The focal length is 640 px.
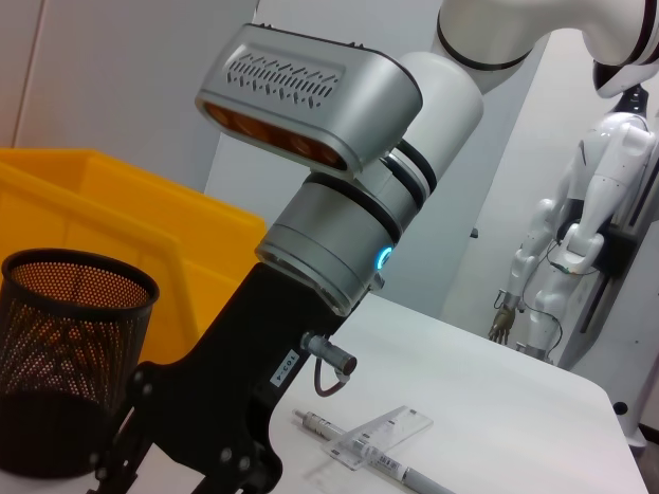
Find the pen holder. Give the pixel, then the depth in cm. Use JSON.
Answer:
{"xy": [68, 353], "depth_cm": 33.3}

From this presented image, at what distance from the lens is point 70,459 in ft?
1.158

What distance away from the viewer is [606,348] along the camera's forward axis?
203.5cm

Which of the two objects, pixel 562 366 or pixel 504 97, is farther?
pixel 562 366

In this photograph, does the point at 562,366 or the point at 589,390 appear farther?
the point at 562,366

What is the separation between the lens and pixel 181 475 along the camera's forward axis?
0.390 meters

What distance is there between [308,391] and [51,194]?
255 mm

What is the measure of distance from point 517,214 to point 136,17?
7.373 feet

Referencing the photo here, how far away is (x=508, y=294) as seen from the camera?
2.460m

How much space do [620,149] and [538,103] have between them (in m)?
0.820

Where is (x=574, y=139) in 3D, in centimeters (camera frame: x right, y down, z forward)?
(96.7, -42.6, 257.0)

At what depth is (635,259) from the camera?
1.973 meters

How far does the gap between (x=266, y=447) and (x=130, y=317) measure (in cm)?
11.3

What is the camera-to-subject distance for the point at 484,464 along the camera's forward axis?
0.522 meters

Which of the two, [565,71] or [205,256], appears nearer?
[205,256]

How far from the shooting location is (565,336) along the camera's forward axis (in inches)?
80.78

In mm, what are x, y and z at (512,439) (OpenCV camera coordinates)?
(164, 173, 584)

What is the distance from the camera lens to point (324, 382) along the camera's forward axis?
1.874ft
